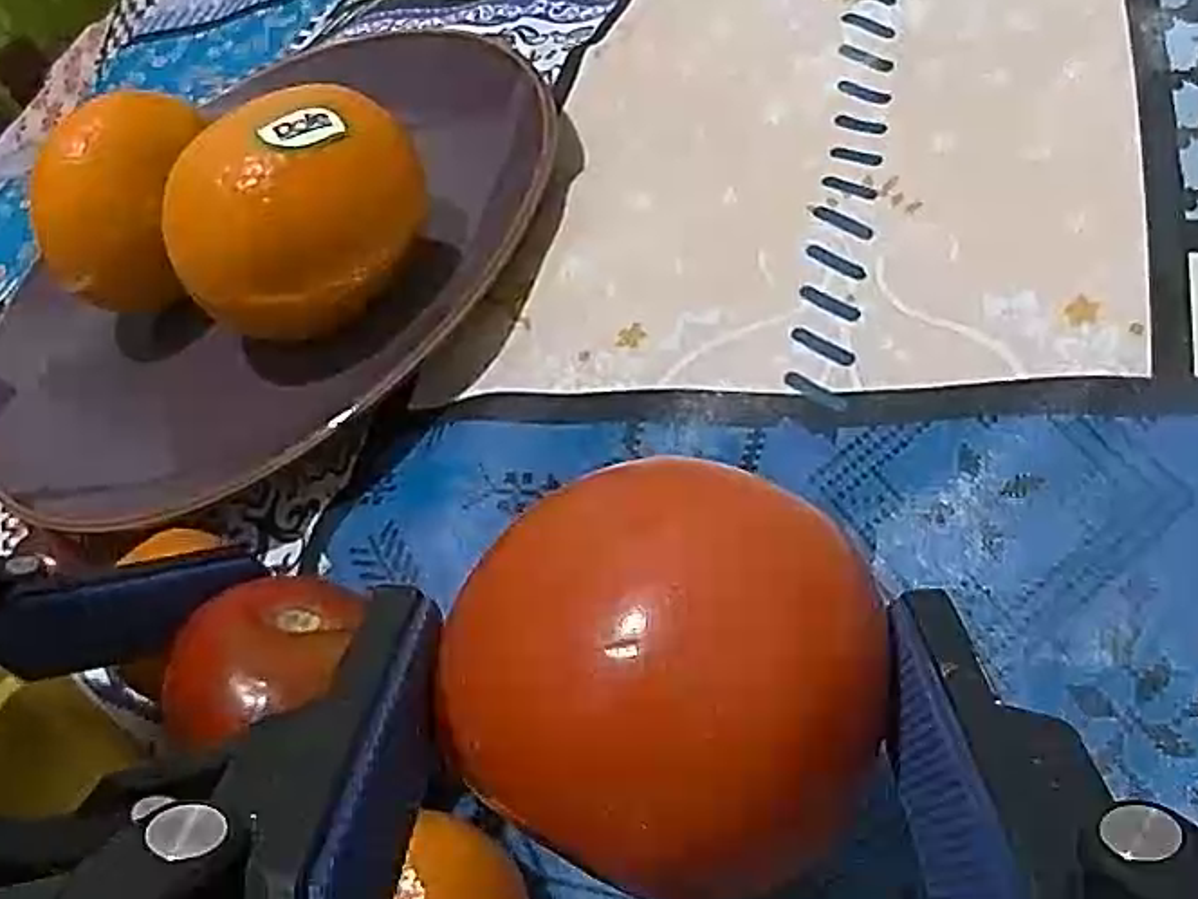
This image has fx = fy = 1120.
Sliding the dark brown round plate near (107, 419) over to the orange near (298, 201) would move it in the image in this vertical direction: up.
Carrying the orange near (298, 201) to the dark brown round plate near (107, 419) means a horizontal move to the left in the frame.
